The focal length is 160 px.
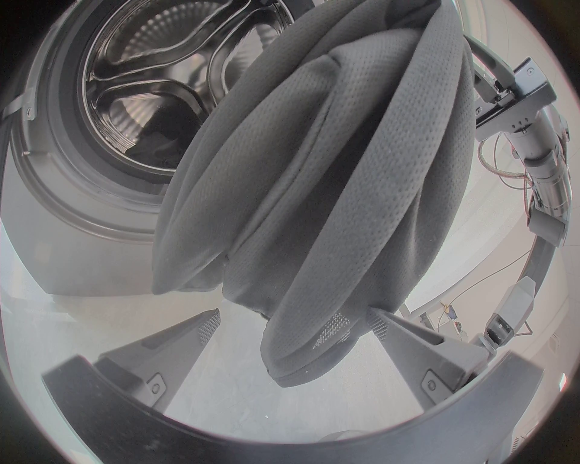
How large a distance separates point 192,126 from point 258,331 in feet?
2.068

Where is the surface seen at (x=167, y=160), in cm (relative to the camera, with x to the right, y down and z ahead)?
(-23.6, -13.7, 23.8)

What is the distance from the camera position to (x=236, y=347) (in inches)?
14.34

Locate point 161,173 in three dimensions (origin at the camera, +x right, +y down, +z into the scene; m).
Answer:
(-0.203, -0.092, 0.196)

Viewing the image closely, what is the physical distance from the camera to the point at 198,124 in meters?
0.335

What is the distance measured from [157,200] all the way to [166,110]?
30.4 cm

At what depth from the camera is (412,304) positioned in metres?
1.393

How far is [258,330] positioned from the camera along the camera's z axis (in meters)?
0.439

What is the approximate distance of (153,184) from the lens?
182 mm

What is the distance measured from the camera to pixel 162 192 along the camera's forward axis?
0.178 meters

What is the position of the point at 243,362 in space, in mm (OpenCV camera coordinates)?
(-129, 360, 342)

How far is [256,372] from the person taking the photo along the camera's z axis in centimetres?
34.1

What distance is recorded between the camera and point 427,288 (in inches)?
55.87

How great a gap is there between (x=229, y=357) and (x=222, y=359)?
2.0 cm

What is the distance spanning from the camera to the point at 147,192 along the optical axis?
0.516ft
